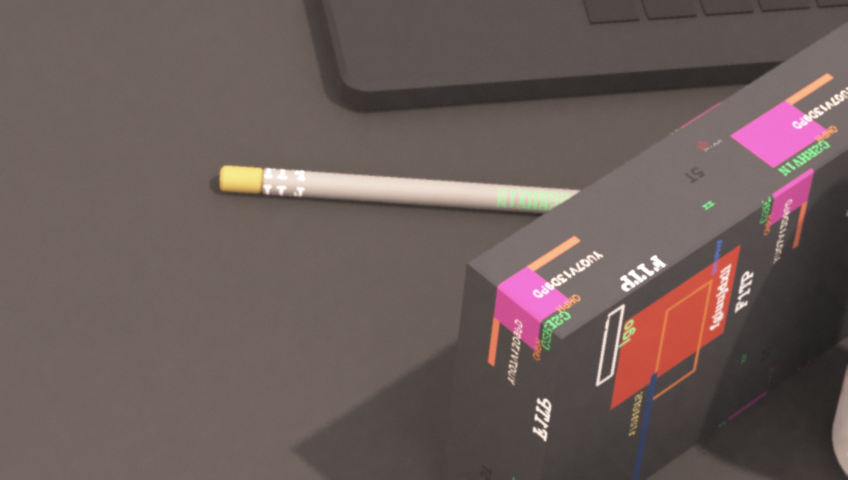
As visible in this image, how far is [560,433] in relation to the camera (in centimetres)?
88.0

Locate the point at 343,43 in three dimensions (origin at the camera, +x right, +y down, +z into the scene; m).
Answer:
(-0.025, -0.062, 1.041)

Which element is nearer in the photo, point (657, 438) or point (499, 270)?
point (499, 270)

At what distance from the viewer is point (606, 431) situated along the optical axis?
900 millimetres

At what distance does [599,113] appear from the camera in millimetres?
1044

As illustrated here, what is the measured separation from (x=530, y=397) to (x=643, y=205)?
60mm

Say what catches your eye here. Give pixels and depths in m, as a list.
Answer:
- pen (392,189): 1.004 m

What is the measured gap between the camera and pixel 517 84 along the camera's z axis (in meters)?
1.038

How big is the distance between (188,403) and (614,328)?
0.472 ft

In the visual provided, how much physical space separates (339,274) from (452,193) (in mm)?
45

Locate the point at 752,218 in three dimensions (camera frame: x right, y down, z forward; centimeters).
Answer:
(8.8, -0.6, 88.8)

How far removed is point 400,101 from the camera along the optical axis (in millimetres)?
1034

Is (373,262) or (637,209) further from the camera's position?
(373,262)

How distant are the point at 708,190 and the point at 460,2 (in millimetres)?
191

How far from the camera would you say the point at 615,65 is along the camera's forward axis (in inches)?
41.05

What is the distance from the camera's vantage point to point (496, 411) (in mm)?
889

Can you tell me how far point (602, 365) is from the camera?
2.869ft

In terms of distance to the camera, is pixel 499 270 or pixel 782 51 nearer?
pixel 499 270
